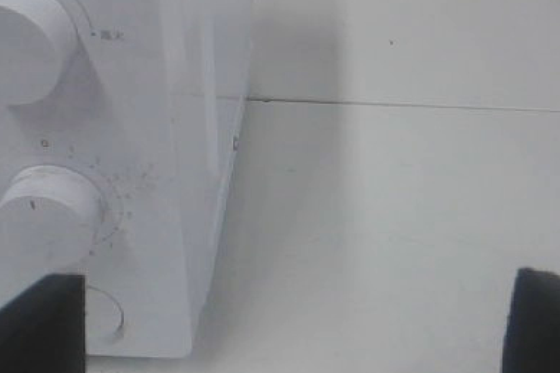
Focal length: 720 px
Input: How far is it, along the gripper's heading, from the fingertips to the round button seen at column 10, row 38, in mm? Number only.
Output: 118
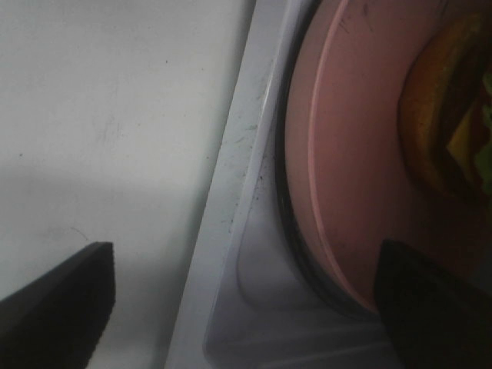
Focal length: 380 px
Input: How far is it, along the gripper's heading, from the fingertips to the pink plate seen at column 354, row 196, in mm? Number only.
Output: 92
